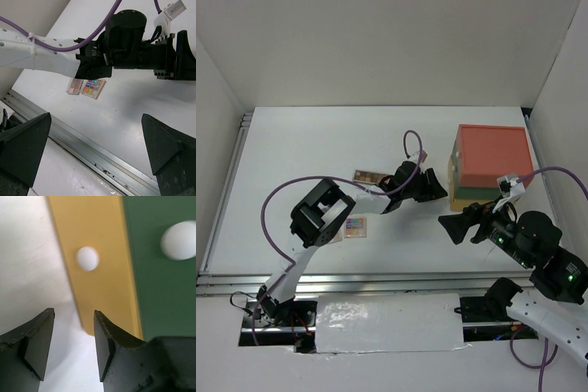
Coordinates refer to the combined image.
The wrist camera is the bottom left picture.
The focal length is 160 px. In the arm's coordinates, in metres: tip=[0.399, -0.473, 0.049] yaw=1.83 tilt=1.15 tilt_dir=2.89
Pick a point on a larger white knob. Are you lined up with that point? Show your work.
Larger white knob: at (185, 239)
Going straight down, the gripper lands at: (54, 311)
Offset right in the picture ≈ -0.001 m
Offset up in the picture ≈ 0.046 m
Picture right, in the arm's axes = (cos(yaw), sin(yaw)) = (cos(1.83), sin(1.83)) = (-0.256, 0.967)
Picture up, in the arm's axes = (-sin(yaw), cos(yaw)) = (-0.967, -0.256)
Move = offset right · picture right + offset up · picture up = -0.001 · (-0.256, 0.967) + 0.046 · (-0.967, -0.256) = (-0.044, -0.013) m
Goal = tip + move = (0.399, -0.473) + (-0.044, -0.013) = (0.355, -0.486) m
Distance to move = √((-0.044)² + (-0.013)²) = 0.046 m
Lined up (within 0.02 m)? 0.046 ≥ 0.02, so no
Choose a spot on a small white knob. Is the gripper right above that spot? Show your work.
Small white knob: at (87, 258)
Going straight down, the gripper lands at: (54, 311)
Offset right in the picture ≈ 0.001 m
Offset up in the picture ≈ 0.048 m
Picture right, in the arm's axes = (cos(yaw), sin(yaw)) = (cos(1.83), sin(1.83)) = (-0.256, 0.967)
Picture up, in the arm's axes = (-sin(yaw), cos(yaw)) = (-0.967, -0.256)
Move = offset right · picture right + offset up · picture up = 0.001 · (-0.256, 0.967) + 0.048 · (-0.967, -0.256) = (-0.047, -0.011) m
Goal = tip + move = (0.399, -0.473) + (-0.047, -0.011) = (0.352, -0.484) m
Distance to move = √((-0.047)² + (-0.011)²) = 0.048 m
Lined up (within 0.02 m)? 0.048 ≥ 0.02, so no
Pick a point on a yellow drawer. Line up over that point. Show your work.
Yellow drawer: at (99, 277)
Going straight down, the gripper lands at: (54, 311)
Offset right in the picture ≈ 0.015 m
Offset up in the picture ≈ 0.032 m
Picture right, in the arm's axes = (cos(yaw), sin(yaw)) = (cos(1.83), sin(1.83)) = (-0.256, 0.967)
Picture up, in the arm's axes = (-sin(yaw), cos(yaw)) = (-0.967, -0.256)
Move = offset right · picture right + offset up · picture up = 0.015 · (-0.256, 0.967) + 0.032 · (-0.967, -0.256) = (-0.035, 0.006) m
Goal = tip + move = (0.399, -0.473) + (-0.035, 0.006) = (0.364, -0.467) m
Distance to move = √((-0.035)² + 0.006²) = 0.036 m
Lined up before the move (within 0.02 m)? 0.036 ≥ 0.02, so no
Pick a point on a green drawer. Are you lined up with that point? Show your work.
Green drawer: at (169, 290)
Going straight down, the gripper lands at: (54, 311)
Offset right in the picture ≈ 0.020 m
Offset up in the picture ≈ 0.020 m
Picture right, in the arm's axes = (cos(yaw), sin(yaw)) = (cos(1.83), sin(1.83)) = (-0.256, 0.967)
Picture up, in the arm's axes = (-sin(yaw), cos(yaw)) = (-0.967, -0.256)
Move = offset right · picture right + offset up · picture up = 0.020 · (-0.256, 0.967) + 0.020 · (-0.967, -0.256) = (-0.024, 0.014) m
Goal = tip + move = (0.399, -0.473) + (-0.024, 0.014) = (0.375, -0.459) m
Distance to move = √((-0.024)² + 0.014²) = 0.028 m
Lined up (within 0.02 m)? 0.028 ≥ 0.02, so no
